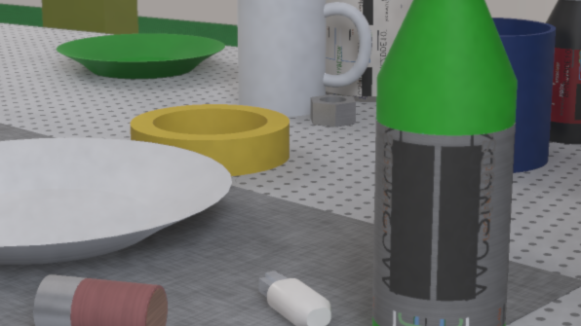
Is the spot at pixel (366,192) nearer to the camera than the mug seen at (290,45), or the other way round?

the spot at pixel (366,192)

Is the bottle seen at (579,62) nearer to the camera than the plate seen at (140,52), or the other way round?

the bottle

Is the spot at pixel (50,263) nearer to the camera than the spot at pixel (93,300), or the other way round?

the spot at pixel (93,300)

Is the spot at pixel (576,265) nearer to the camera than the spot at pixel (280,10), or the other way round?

the spot at pixel (576,265)

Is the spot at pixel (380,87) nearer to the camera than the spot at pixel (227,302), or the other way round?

the spot at pixel (380,87)

